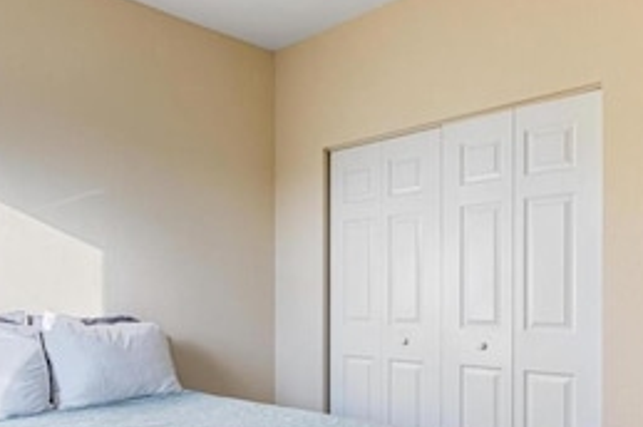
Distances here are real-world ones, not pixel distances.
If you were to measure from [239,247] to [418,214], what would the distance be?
1078 mm

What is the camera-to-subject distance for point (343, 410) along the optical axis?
12.2 feet

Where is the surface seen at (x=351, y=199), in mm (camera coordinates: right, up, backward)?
(145, 50, -3860)

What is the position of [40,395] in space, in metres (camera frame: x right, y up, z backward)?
(-1.10, -0.71, -2.29)

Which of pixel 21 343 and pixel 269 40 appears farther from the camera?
pixel 269 40

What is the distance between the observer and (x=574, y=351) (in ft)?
9.53

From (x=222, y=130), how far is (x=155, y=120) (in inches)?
19.1

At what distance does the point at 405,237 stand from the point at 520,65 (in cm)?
98

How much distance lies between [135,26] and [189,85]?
1.41 feet

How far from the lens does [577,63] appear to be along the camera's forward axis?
3.00 meters

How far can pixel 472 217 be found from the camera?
330 centimetres

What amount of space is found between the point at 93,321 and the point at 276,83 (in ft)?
6.81

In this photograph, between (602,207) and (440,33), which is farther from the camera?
(440,33)

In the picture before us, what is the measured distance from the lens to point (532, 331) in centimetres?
304

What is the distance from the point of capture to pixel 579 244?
297 cm

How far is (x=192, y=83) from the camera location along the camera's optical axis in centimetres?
375

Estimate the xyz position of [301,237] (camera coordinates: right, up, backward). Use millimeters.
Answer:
(-149, -172, -4016)

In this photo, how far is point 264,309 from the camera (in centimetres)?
398

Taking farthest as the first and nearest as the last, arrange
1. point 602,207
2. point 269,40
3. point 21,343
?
point 269,40 > point 602,207 > point 21,343

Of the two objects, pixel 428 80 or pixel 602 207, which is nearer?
pixel 602 207

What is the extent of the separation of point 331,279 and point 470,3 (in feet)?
5.27

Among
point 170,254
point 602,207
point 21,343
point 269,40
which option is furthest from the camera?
point 269,40

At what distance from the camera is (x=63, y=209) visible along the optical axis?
3004 millimetres
